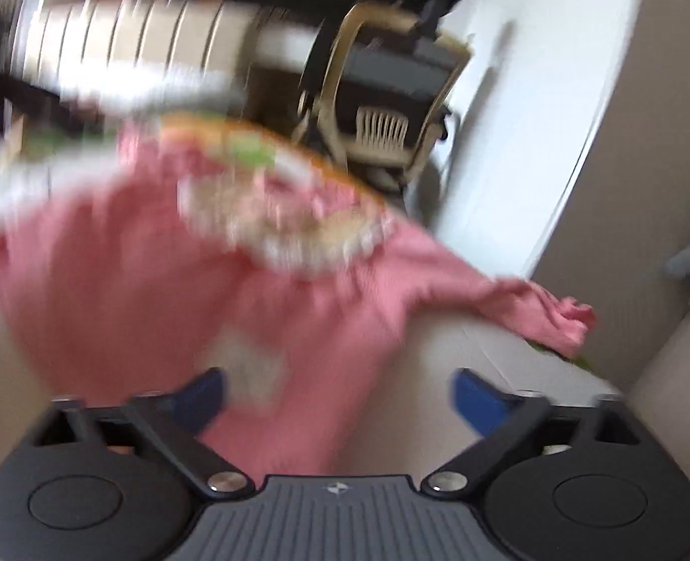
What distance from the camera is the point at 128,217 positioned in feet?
0.943

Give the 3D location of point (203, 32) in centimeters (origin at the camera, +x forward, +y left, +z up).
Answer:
(127.5, 61.1, 108.2)

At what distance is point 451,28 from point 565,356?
5.617ft

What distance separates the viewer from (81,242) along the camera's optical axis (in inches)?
9.74

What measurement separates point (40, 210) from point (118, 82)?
2.778ft

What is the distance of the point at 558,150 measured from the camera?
63.1cm

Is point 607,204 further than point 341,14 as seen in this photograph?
No

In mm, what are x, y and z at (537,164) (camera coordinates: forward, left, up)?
(713, -423, 254)

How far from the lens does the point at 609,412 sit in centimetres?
7.0

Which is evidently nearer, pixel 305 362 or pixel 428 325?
pixel 305 362

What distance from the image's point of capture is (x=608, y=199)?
0.571 meters

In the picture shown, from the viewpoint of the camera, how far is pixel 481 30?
1195mm

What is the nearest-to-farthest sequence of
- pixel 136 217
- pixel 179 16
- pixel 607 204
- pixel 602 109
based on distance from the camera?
pixel 136 217 → pixel 602 109 → pixel 607 204 → pixel 179 16

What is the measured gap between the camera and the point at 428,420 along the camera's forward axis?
22.1cm

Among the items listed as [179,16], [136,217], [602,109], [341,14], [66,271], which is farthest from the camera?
[179,16]

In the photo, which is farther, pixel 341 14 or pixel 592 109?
pixel 341 14

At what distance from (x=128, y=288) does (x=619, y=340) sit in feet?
3.330

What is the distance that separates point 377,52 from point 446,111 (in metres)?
0.366

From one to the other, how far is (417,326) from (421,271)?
58 mm

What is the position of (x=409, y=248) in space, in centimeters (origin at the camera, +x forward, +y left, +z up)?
(35.6, -6.2, 3.1)

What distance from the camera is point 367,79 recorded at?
107.8 centimetres

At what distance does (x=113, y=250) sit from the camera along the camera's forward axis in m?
0.253

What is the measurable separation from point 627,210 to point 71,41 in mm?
2292
